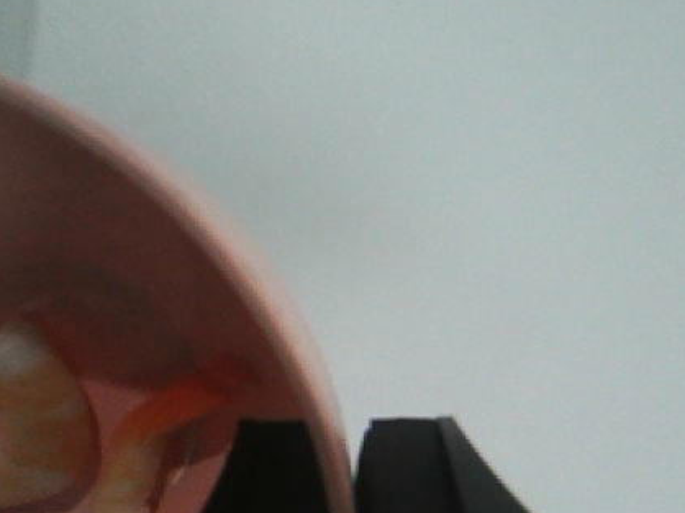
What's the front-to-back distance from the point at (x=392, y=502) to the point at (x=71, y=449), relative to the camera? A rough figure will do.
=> around 0.07m
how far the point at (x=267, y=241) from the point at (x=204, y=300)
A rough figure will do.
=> around 0.11m
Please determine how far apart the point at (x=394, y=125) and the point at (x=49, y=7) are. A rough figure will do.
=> around 0.12m
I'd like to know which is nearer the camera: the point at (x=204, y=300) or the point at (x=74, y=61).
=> the point at (x=204, y=300)
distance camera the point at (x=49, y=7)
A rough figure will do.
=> around 0.27m
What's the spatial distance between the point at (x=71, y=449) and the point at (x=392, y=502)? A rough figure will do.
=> around 0.09m
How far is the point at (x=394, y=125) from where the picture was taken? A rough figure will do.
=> around 0.28m
